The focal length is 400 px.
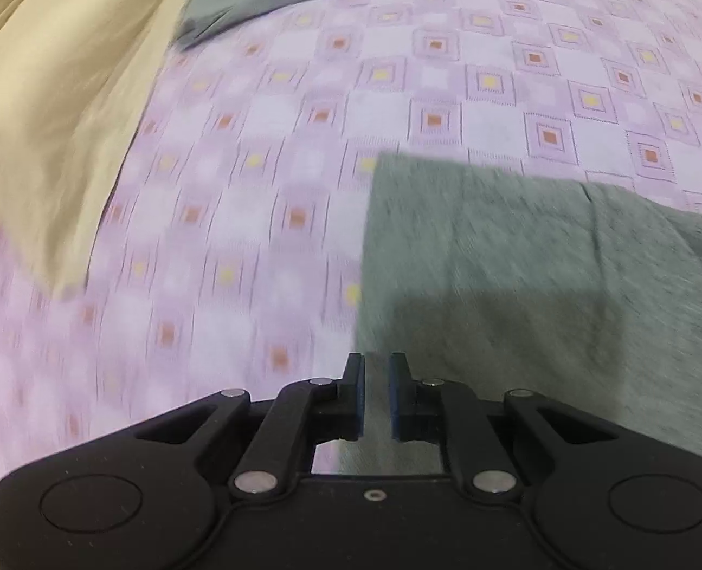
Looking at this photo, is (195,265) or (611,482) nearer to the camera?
(611,482)

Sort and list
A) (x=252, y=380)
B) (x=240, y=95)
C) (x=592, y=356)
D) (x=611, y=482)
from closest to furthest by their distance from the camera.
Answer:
1. (x=611, y=482)
2. (x=592, y=356)
3. (x=252, y=380)
4. (x=240, y=95)

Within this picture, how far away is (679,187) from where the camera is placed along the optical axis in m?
0.192

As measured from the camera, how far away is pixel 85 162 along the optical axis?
26.1cm

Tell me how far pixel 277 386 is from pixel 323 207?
0.322 feet

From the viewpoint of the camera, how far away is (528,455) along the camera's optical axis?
7.3cm

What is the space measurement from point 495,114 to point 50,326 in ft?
1.073

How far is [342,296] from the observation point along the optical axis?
0.203 m

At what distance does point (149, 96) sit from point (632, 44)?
16.14 inches

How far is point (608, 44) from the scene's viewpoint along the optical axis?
0.239 meters

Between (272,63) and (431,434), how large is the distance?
27.7 centimetres

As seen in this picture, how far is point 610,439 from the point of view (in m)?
0.067

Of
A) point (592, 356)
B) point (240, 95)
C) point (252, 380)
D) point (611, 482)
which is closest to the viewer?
point (611, 482)

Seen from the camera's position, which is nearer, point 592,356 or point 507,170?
point 592,356

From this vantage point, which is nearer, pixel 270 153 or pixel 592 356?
pixel 592 356

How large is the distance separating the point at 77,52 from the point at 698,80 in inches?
21.71

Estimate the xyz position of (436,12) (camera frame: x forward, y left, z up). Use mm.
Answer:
(268, -65, 218)

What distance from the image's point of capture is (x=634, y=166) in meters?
0.202

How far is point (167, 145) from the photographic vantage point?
0.849 ft

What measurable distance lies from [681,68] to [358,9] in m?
0.285

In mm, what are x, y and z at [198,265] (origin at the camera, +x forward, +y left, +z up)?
(222, 87, 11)

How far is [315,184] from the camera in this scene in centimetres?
22.6

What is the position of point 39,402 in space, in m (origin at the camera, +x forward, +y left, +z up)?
(0.208, 0.214, -0.081)
